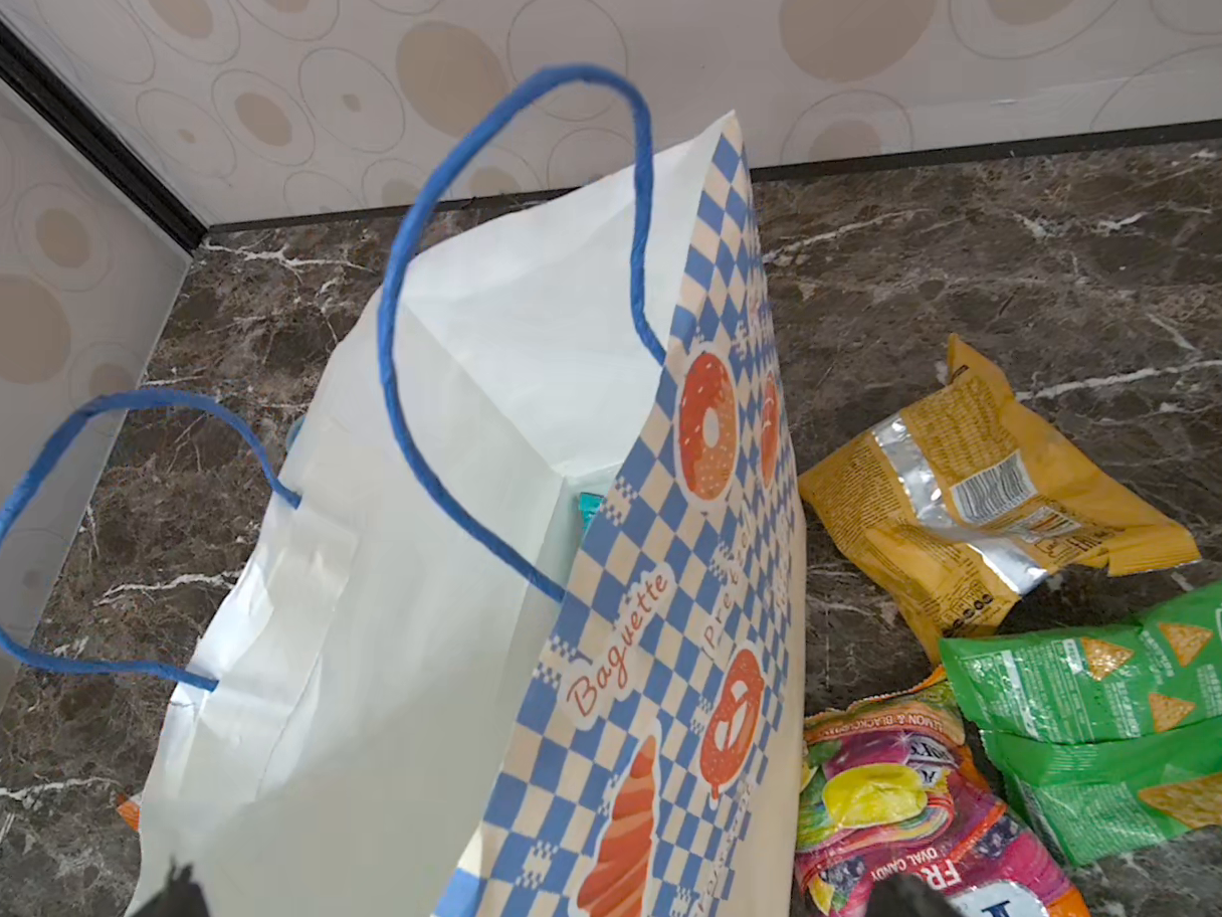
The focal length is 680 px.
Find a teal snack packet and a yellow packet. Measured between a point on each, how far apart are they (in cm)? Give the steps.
Teal snack packet: pixel (1116, 792), depth ≈ 32.7 cm
Yellow packet: pixel (962, 503), depth ≈ 39.1 cm
Gap in the image plane ≈ 13.8 cm
Depth gap = 39.1 − 32.7 = 6.4 cm
Distance = √(gap in the image plane² + depth gap²) = √(13.8² + 6.4²) = 15.2 cm
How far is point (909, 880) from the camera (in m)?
0.090
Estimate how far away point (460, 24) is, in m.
0.564
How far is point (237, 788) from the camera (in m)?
0.260
